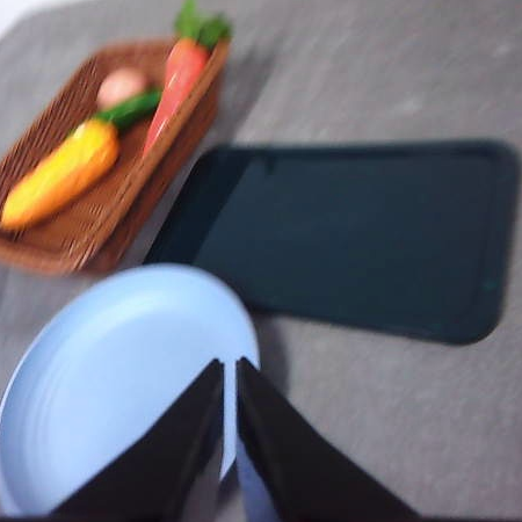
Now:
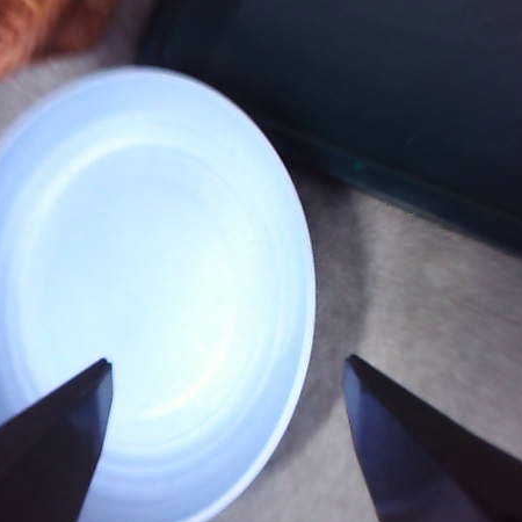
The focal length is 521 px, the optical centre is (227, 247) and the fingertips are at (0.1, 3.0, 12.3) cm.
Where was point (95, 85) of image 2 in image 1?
[122, 275]
